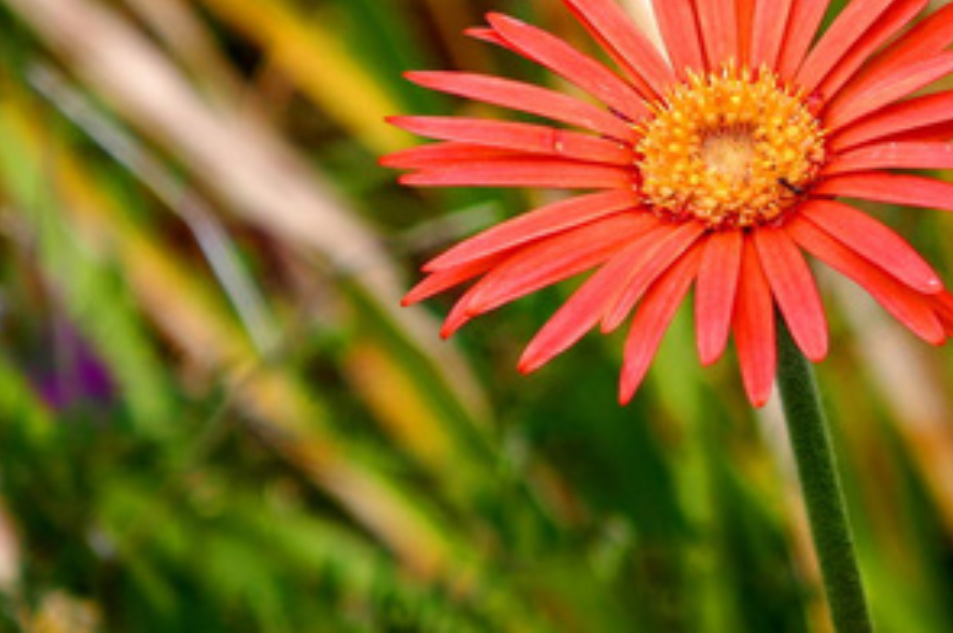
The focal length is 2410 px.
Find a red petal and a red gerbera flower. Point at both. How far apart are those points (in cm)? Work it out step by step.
Red petal: at (518, 137), depth ≈ 28.1 cm
Red gerbera flower: at (722, 134), depth ≈ 30.2 cm
Difference in the image plane ≈ 2.4 cm
Depth difference = 30.2 - 28.1 = 2.1 cm
Distance = sqrt(difference in the image plane^2 + depth difference^2) = sqrt(2.4^2 + 2.1^2) = 3.2 cm
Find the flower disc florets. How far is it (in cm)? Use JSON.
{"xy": [728, 150], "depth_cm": 29.8}
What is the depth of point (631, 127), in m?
0.302
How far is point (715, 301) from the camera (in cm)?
26.1
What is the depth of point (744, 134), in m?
0.300
